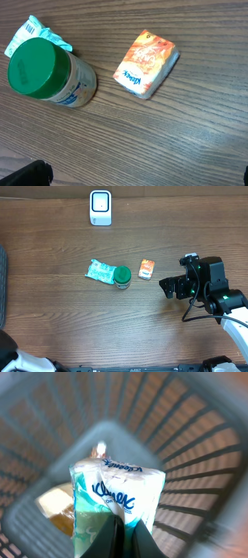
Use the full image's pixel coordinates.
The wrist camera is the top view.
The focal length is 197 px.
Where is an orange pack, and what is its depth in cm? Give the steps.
Location: (145, 63)
Opposite edges: (129, 91), (164, 38)
Apparent size = √((164 − 129)² + (91 − 38)²) = 64 px
Real size ≈ 7.6 cm
Distance = focal length × real size / apparent size = 197 × 7.6 / 64 = 23.4 cm
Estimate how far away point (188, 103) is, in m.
0.24
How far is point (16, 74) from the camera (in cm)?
21.6
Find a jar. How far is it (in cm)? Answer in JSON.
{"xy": [50, 75], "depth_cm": 20.2}
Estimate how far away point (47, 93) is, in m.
0.21
